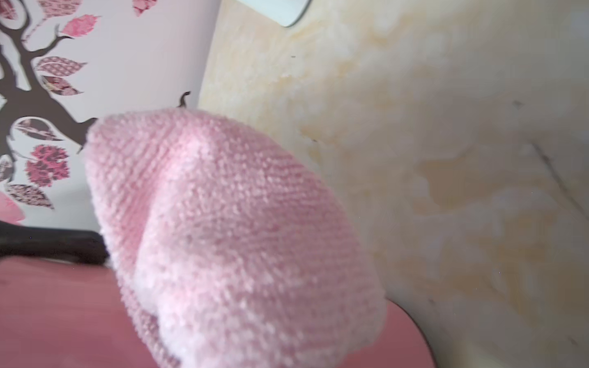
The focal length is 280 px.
Question: closer one? the spot at pixel [194, 91] / the spot at pixel [520, 202]
Answer: The spot at pixel [520, 202]

Question: closer one? the spot at pixel [482, 309] / the spot at pixel [363, 106]
Answer: The spot at pixel [482, 309]

Question: closer one? the spot at pixel [147, 81] / the spot at pixel [569, 0]
Answer: The spot at pixel [569, 0]

